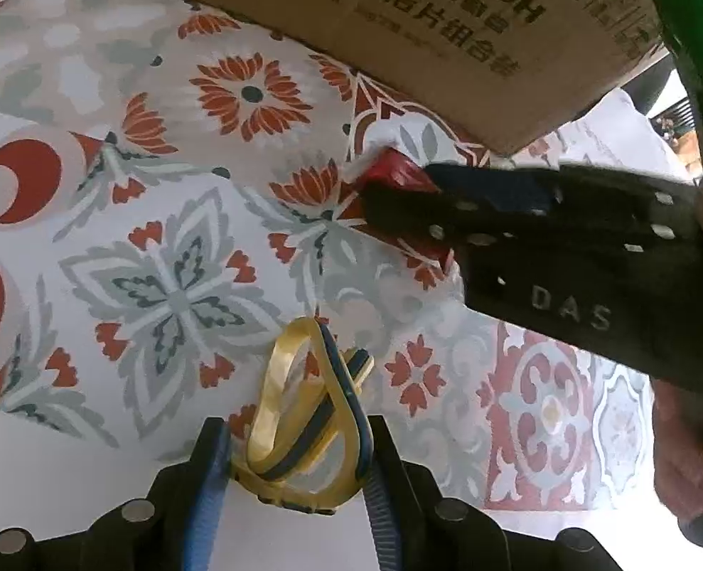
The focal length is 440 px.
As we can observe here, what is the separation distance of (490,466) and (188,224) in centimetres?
15.8

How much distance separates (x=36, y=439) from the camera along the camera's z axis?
96 millimetres

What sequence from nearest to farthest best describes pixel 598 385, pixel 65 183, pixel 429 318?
pixel 65 183, pixel 429 318, pixel 598 385

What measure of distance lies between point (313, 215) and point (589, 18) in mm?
160

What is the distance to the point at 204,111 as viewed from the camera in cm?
16.1

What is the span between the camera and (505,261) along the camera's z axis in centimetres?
9.8

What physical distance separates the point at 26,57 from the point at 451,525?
21.6 cm

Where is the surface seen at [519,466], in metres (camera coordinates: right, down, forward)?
(0.082, 0.083, 0.183)

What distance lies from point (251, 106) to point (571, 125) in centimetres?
31.6

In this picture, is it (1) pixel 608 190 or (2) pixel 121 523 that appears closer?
(2) pixel 121 523

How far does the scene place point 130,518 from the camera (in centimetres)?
6.4

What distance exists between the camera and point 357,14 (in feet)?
0.597

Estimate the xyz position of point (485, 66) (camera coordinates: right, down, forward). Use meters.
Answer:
(0.071, -0.111, 0.195)

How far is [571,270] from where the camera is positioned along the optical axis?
9.1 cm

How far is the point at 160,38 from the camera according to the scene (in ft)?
0.535

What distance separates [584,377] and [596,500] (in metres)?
0.076

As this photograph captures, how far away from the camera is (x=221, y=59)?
0.175 meters

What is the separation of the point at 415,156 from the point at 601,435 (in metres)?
0.197

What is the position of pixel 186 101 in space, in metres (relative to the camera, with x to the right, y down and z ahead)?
(-0.065, -0.077, 0.159)

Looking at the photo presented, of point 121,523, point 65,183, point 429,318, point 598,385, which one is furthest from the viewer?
point 598,385

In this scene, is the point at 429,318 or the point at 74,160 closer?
the point at 74,160

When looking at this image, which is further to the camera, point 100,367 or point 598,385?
point 598,385

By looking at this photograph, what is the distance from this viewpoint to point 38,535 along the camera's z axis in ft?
0.282
